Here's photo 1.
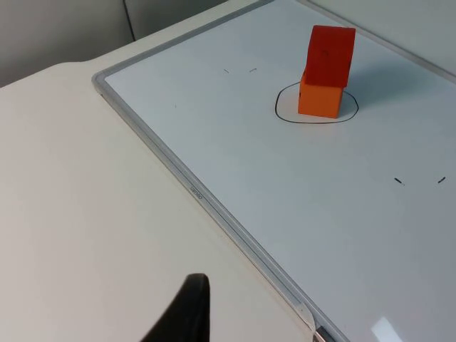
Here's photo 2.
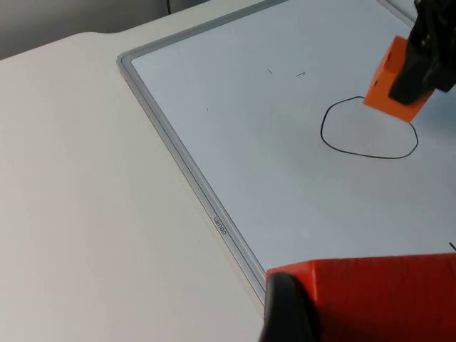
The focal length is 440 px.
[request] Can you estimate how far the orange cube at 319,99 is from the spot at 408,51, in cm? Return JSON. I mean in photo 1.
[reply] {"answer_cm": 21.5}
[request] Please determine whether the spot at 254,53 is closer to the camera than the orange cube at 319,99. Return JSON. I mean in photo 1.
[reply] {"answer": false}
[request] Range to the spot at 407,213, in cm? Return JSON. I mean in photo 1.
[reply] {"answer_cm": 46.0}
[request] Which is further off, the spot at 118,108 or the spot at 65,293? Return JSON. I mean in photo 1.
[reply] {"answer": "spot at 118,108"}
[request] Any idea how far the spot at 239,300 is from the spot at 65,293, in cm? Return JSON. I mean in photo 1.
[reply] {"answer_cm": 17.2}
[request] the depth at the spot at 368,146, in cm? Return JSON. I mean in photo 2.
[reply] {"answer_cm": 49.3}
